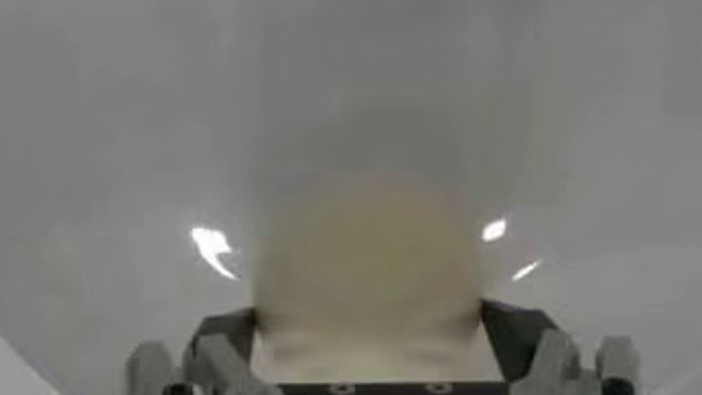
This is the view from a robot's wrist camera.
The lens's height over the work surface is 23.4 centimetres.
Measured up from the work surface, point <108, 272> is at 0.0 centimetres.
